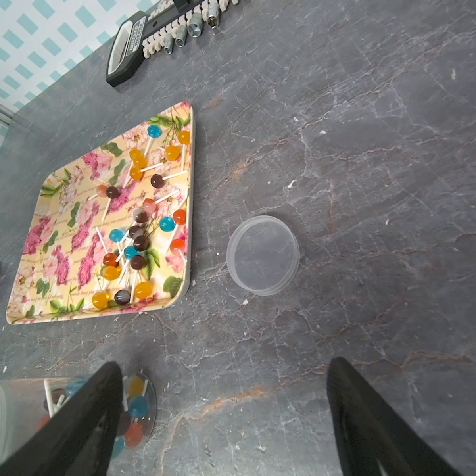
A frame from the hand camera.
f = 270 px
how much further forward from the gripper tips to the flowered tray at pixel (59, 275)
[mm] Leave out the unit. 215
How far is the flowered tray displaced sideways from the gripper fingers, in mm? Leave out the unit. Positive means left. 208
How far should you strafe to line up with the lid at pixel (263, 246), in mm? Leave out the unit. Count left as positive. -31
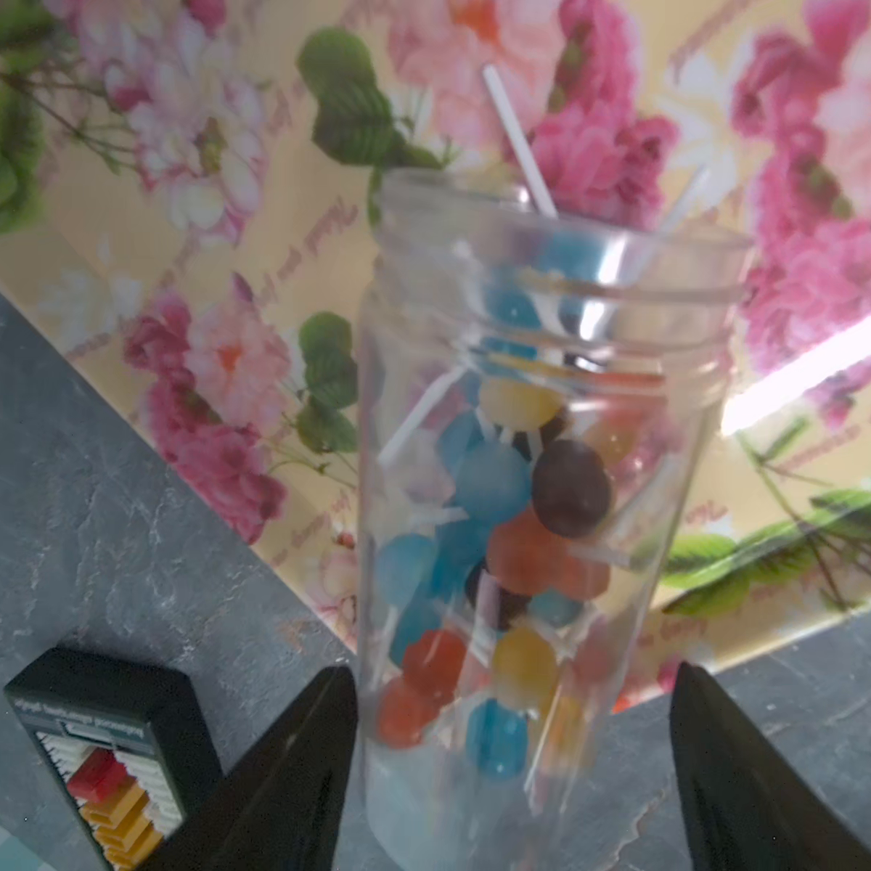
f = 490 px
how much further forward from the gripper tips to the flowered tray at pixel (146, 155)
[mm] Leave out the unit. 55
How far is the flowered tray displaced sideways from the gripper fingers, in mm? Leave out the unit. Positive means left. 78
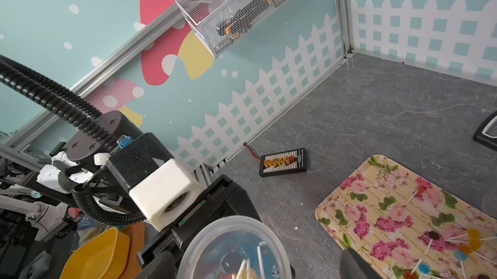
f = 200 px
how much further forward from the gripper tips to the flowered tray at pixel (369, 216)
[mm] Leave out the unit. 261
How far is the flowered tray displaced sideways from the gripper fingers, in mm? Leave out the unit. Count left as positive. -242
